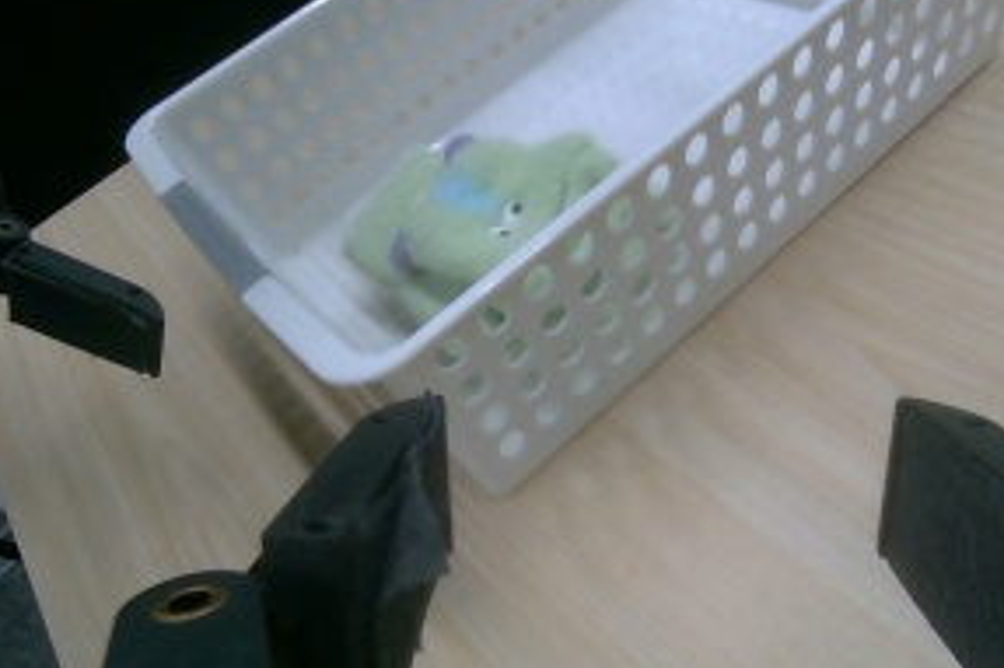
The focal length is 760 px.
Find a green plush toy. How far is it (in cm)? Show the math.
Location: (470, 194)
Edges: (371, 276), (534, 144)
Span in the image = sqrt((534 - 371)**2 + (276 - 144)**2) = 210 px
Real span ~ 7.9 cm
Depth = focal length * real span / span in the image = 760 * 7.9 / 210 = 28.6 cm
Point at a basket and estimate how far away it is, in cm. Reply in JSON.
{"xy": [750, 82], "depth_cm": 20.5}
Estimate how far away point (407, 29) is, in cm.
34.5
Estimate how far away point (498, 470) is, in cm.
23.4
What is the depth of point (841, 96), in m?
0.243
